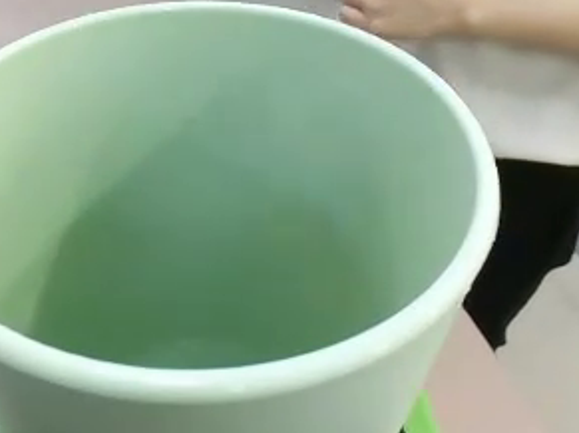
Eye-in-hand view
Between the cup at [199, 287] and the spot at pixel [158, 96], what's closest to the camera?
The spot at pixel [158, 96] is nearer.
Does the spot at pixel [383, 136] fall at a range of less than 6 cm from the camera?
No.
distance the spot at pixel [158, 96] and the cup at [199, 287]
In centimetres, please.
Estimated: 4.5 cm.
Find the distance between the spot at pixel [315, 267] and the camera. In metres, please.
I'd say 0.139 m.
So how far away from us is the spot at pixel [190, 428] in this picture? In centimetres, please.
About 6.9 cm from the camera.
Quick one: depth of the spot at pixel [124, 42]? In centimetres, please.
11.5 cm.
